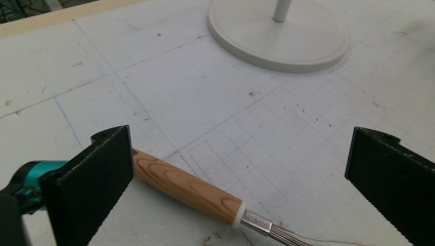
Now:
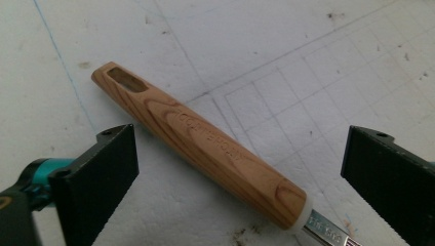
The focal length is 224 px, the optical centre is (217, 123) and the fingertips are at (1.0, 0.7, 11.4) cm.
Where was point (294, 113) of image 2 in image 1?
[235, 156]
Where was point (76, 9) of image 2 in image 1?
[89, 113]
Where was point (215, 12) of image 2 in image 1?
[178, 103]
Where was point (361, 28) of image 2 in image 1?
[271, 98]
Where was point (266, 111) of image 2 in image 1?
[216, 157]
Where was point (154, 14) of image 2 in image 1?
[139, 109]
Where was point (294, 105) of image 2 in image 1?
[234, 151]
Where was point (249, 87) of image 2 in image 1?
[204, 144]
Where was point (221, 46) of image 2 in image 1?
[183, 122]
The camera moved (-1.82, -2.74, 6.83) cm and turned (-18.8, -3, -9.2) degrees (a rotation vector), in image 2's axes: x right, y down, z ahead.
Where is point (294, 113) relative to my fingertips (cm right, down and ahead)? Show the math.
Match in image 1: (235, 156)
Lens distortion: small
Corrected for the turn = (235, 156) rotated by (18.8, 3, 9.2) degrees = (247, 86)
Shift in x = 247 - 294 = -47 px
Pixels from centre = 247 - 217 = 30 px
Depth = (focal length * move right - pixels from centre * move ahead) / shift = (224 * (-1.82) - 30 * 6.83) / (-47) = (-407.68 - 204.9) / (-47) = -612.58 / (-47) = 13.0 cm
Right of the camera = (x - centre x) * depth / focal length = (294 - 217) * 13.0 / 224 = 4.5 cm
Down from the camera = (y - centre y) * depth / focal length = (113 - 123) * 13.0 / 224 = -0.6 cm
Offset = (right, down, depth) - fingertips = (4.5, -0.6, 13.0) - (1.0, 0.7, 11.4) = (3.5, -1.3, 1.6) cm
If I closed now, would that point be between the fingertips? no
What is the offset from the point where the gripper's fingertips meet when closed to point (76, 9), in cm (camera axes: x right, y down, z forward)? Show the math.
Match in image 1: (89, 113)
Lens distortion: small
Corrected for the turn = (89, 113) rotated by (18.8, 3, 9.2) degrees = (103, 16)
Shift in x = 103 - 76 = 27 px
Pixels from centre = 103 - 217 = -114 px
Depth = (focal length * move right - pixels from centre * move ahead) / shift = (224 * (-1.82) - (-114) * 6.83) / 27 = (-407.68 - (-778.62)) / 27 = 370.94 / 27 = 13.7 cm
Right of the camera: about -8.8 cm
Down from the camera: about -7.0 cm
Offset = (right, down, depth) - fingertips = (-8.8, -7.0, 13.7) - (1.0, 0.7, 11.4) = (-9.8, -7.7, 2.3) cm
If I closed now, would that point be between the fingertips? no
